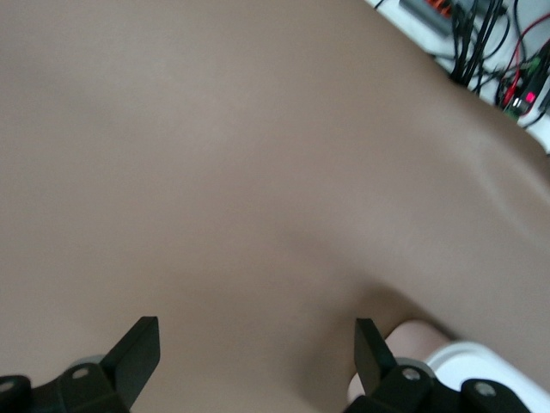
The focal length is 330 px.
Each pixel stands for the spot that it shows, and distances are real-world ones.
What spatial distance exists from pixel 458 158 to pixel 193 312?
51.1 cm

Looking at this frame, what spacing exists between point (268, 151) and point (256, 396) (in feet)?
1.410

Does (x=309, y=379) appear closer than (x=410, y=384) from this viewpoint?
No

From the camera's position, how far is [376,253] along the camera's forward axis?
0.565 m

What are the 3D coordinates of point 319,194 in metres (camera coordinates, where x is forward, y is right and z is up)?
(0.543, 0.067, 0.025)

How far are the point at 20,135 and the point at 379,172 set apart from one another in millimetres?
559

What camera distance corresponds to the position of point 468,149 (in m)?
0.548

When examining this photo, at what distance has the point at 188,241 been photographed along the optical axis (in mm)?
540

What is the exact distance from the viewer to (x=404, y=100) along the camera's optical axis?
52.9 cm

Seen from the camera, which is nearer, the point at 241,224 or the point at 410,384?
the point at 410,384

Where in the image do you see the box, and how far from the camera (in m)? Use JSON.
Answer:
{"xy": [481, 361], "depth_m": 0.434}

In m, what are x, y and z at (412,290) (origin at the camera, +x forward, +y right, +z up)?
(0.579, 0.234, -0.140)

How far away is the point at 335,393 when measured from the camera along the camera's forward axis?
1.966ft

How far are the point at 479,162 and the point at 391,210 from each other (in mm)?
169

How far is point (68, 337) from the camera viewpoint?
1.805 feet

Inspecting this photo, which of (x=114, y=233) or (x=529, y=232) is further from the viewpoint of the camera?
(x=529, y=232)

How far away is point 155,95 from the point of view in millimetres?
504

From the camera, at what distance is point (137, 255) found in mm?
538
